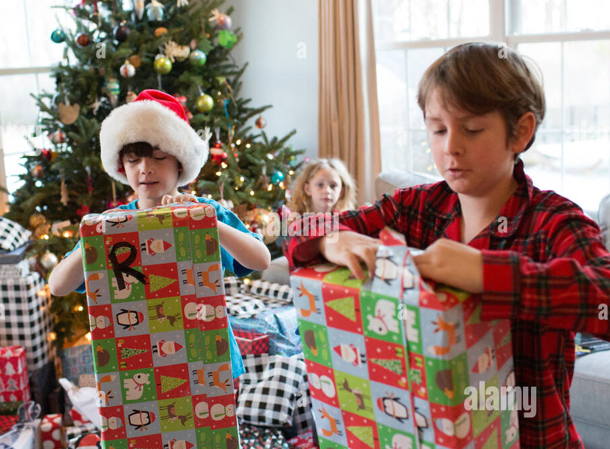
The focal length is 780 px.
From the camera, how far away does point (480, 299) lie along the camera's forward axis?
81cm

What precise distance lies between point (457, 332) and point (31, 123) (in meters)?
4.12

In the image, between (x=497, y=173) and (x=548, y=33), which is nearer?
(x=497, y=173)

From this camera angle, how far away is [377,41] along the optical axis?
433cm

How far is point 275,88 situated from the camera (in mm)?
4827

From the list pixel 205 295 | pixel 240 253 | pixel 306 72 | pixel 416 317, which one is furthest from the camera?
pixel 306 72

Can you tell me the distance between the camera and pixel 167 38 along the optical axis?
12.3ft

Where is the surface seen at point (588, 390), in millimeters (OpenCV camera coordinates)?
(931, 543, 2555)

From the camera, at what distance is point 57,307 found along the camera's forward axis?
3.54 metres

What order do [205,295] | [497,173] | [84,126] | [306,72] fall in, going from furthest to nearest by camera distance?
1. [306,72]
2. [84,126]
3. [205,295]
4. [497,173]

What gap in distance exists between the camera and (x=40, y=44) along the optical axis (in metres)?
4.46

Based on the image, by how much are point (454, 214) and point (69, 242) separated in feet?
8.91

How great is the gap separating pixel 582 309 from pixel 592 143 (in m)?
3.13

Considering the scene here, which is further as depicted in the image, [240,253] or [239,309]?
[239,309]

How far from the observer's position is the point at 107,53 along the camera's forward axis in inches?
148

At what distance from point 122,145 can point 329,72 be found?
2.68 meters

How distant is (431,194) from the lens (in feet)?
3.76

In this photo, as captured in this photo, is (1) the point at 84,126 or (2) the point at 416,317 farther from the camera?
(1) the point at 84,126

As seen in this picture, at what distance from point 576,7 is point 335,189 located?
4.66 ft

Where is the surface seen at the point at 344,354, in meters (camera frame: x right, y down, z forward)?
(0.04, 0.15, 0.89)

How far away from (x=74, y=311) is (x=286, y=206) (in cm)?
110

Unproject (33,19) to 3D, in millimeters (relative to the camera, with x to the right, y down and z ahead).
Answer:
(-1516, -1139, 4421)

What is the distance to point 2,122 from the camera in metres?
4.39
